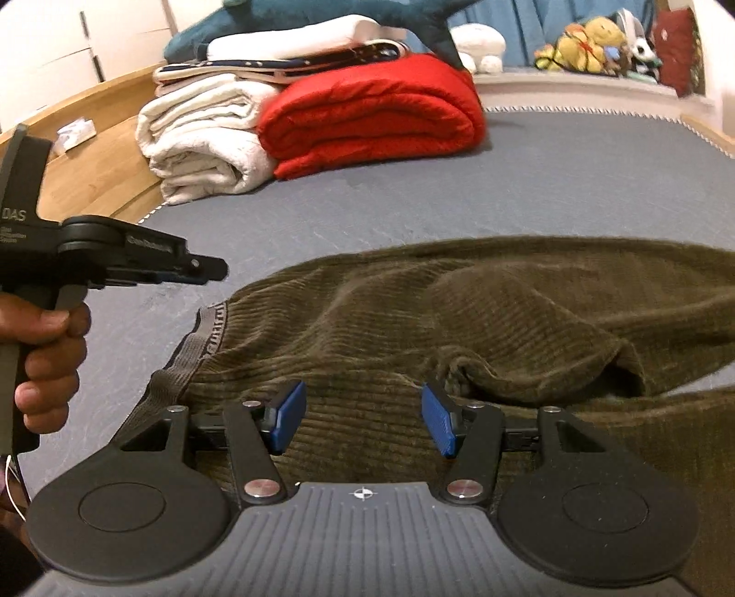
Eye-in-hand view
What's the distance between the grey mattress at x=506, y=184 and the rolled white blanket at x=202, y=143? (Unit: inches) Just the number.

33.4

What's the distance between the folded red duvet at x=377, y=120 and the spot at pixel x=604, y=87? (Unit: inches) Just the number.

35.9

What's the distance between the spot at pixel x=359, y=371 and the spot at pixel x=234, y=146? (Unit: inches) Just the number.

34.3

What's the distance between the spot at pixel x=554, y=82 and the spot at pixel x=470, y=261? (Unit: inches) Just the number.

42.4

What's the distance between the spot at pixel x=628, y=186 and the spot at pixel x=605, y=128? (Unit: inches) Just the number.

18.7

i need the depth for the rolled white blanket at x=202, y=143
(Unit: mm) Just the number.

859

